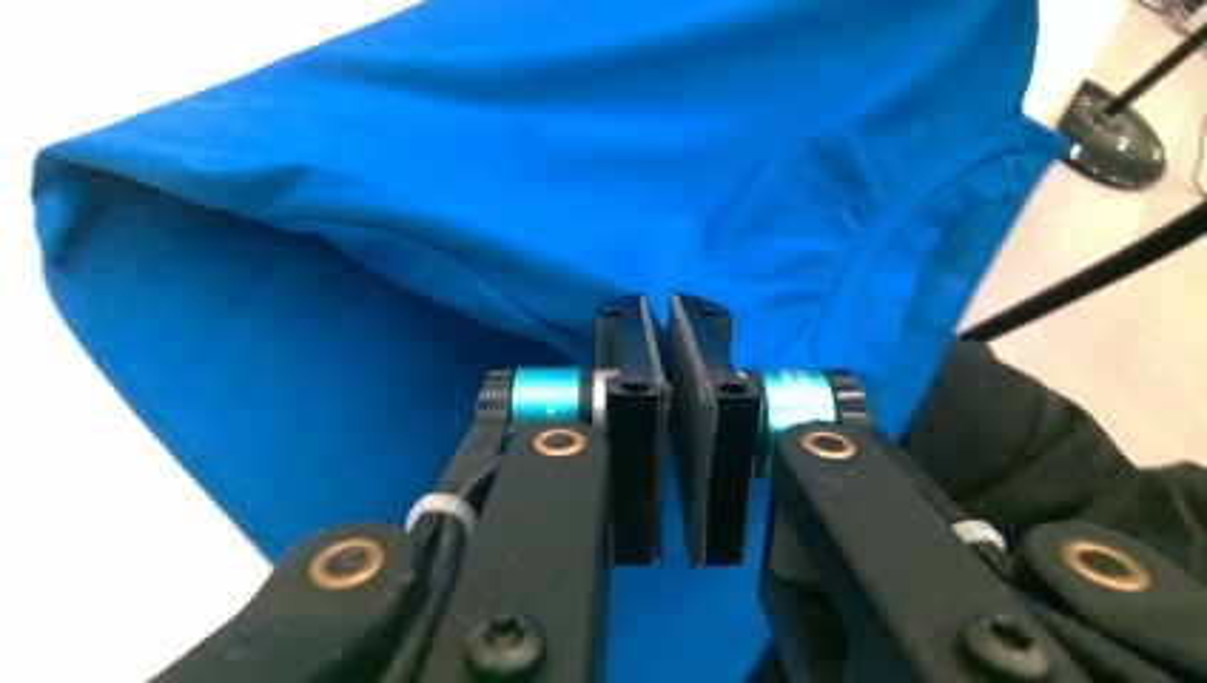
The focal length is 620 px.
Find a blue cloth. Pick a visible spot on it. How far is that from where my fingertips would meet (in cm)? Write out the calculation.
Where the fingertips would meet: pixel (658, 352), depth ~ 11.2 cm
Blue cloth: pixel (348, 234), depth ~ 15.0 cm
Forward = object depth - fingertip depth = 15.0 - 11.2 = 3.8 cm
Right of the fingertips ~ -7.2 cm
Down from the fingertips ~ -2.8 cm
Straight-line distance = sqrt(forward**2 + right**2 + down**2) = sqrt(3.8**2 + (-7.2)**2 + (-2.8)**2) = 8.6 cm
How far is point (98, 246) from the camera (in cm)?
15.1
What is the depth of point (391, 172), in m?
0.16
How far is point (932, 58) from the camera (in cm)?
22.3
